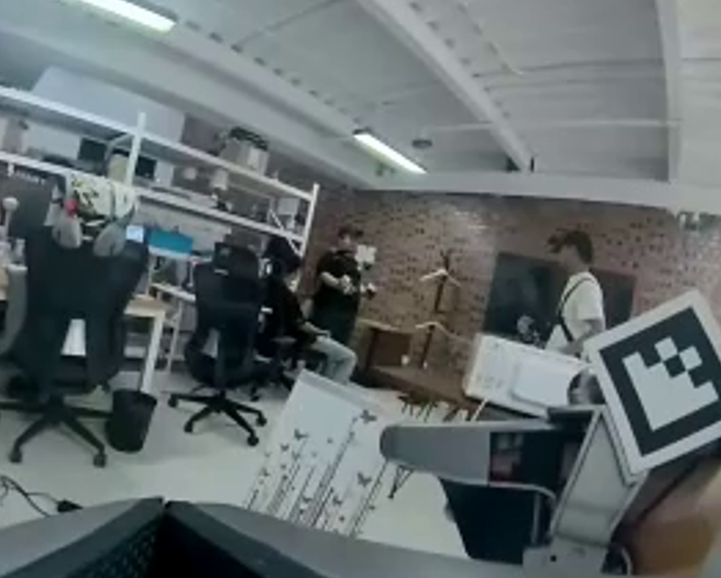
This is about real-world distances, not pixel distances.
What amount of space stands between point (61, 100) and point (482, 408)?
4173mm

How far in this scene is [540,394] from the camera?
1750 millimetres

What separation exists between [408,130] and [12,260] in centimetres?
435.9

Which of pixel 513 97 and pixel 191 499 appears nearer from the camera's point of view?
pixel 191 499

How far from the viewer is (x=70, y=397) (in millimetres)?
1980

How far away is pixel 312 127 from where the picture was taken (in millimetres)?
4769

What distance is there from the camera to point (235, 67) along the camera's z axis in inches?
135.69

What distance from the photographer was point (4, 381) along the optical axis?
1.82 m

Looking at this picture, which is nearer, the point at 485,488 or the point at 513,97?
the point at 485,488

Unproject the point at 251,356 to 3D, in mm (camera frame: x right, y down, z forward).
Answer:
(-625, 408, 2441)

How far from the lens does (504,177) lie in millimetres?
5020

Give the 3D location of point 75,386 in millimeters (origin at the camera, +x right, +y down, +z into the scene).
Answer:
(-1151, 431, 1433)

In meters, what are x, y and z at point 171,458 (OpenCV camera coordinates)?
(-0.912, 0.901, 1.920)

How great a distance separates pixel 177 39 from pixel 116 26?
0.58 meters

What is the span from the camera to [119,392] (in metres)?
1.84

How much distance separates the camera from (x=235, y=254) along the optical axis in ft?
7.53

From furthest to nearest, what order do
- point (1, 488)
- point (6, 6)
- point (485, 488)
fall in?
point (6, 6), point (1, 488), point (485, 488)

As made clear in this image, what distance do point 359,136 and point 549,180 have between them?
7.258 feet

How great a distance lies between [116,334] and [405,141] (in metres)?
4.50

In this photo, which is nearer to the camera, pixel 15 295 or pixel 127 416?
pixel 15 295

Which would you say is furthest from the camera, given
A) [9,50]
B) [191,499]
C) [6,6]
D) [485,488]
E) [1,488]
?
[9,50]

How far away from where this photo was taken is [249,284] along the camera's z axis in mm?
2353

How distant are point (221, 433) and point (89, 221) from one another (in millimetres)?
1681
